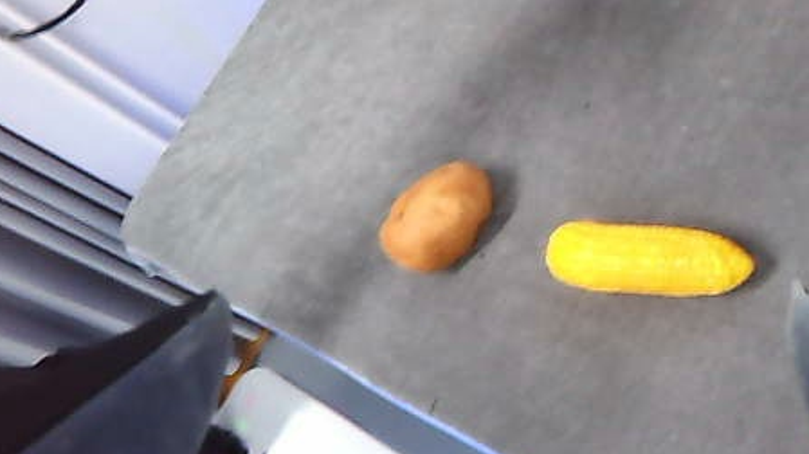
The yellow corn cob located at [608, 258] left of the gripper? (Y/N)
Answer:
N
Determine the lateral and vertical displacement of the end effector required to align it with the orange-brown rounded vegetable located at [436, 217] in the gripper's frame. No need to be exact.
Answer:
Move the gripper 6 centimetres to the left and 18 centimetres down.
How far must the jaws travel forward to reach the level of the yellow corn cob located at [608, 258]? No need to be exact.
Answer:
Approximately 32 centimetres.
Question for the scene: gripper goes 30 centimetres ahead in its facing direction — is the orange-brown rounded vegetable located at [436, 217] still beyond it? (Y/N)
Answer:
Y
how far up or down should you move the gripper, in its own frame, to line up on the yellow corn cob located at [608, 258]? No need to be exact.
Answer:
The up/down move of the end effector in its own frame that lines it up with the yellow corn cob located at [608, 258] is 16 centimetres down.
